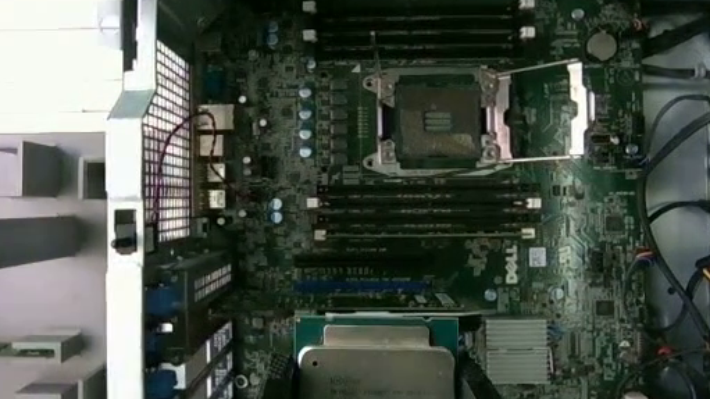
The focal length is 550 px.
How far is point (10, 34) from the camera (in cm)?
42.0
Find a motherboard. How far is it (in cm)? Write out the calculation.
Location: (423, 157)
Edge pixels: (203, 209), (634, 209)
Span in the image = 634 - 203 = 431 px
True span ≈ 29.8 cm
Distance = focal length · true span / span in the image = 550 · 29.8 / 431 = 38.0 cm
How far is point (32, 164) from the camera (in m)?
0.382
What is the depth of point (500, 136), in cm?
37.5
